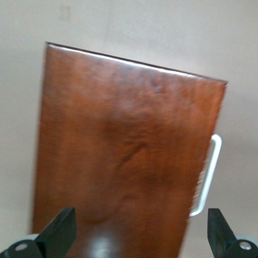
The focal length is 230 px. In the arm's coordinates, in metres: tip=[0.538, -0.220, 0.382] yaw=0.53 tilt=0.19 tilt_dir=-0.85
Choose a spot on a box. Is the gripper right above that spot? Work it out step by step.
Box: pixel (125, 145)
Going straight down, the gripper lands at: (145, 140)
Offset right in the image ≈ -0.030 m
Offset up in the image ≈ -0.007 m
Image right, in the arm's axes = (cos(yaw), sin(yaw)) = (cos(0.53), sin(0.53)) = (0.863, 0.506)
Image up, in the arm's axes = (-sin(yaw), cos(yaw)) = (-0.506, 0.863)
Move = offset right × image right + offset up × image up = -0.030 × (0.863, 0.506) + (-0.007) × (-0.506, 0.863) = (-0.022, -0.021) m
Goal = tip + move = (0.538, -0.220) + (-0.022, -0.021) = (0.516, -0.241) m
Length of the move = √((-0.022)² + (-0.021)²) = 0.030 m
Lined up (within 0.02 m)? 0.030 ≥ 0.02, so no
